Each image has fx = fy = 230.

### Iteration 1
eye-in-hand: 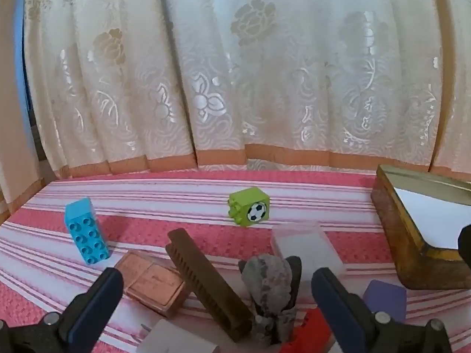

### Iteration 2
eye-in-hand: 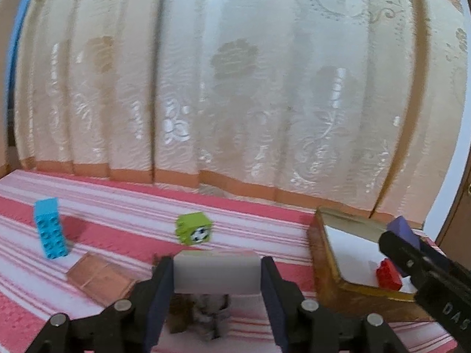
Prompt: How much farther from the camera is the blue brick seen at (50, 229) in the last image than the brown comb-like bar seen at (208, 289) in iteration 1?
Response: 2 in

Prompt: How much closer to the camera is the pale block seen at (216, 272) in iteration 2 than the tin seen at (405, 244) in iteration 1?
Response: 2 in

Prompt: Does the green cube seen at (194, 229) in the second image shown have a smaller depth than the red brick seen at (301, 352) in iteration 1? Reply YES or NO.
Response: NO

